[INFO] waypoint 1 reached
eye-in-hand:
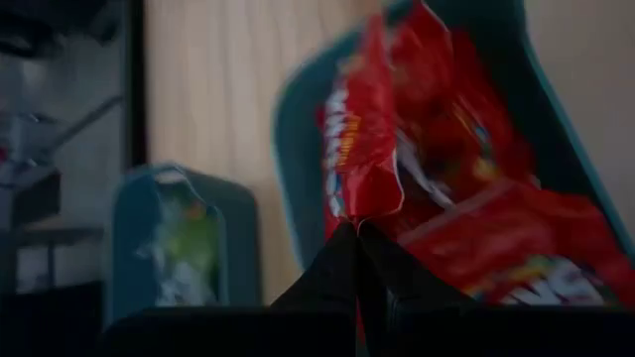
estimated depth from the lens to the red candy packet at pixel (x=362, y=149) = 10.3 centimetres
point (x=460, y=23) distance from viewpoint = 15.1 centimetres
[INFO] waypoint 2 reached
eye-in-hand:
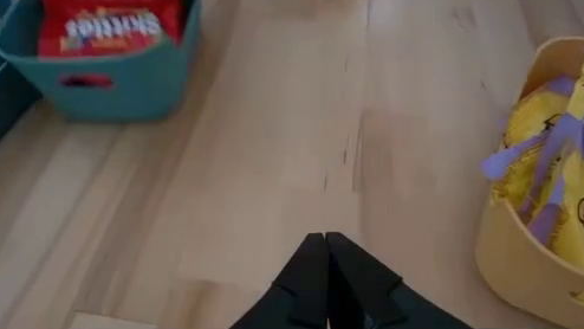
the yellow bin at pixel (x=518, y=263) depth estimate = 15.4 centimetres
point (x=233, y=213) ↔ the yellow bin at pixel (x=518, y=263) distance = 14.0 centimetres
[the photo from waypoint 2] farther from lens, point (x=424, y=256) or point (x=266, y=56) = point (x=266, y=56)
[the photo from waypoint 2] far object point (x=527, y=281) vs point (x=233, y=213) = point (x=233, y=213)
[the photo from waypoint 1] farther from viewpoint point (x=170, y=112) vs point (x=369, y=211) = point (x=170, y=112)
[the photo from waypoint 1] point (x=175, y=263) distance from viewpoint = 21.5 centimetres
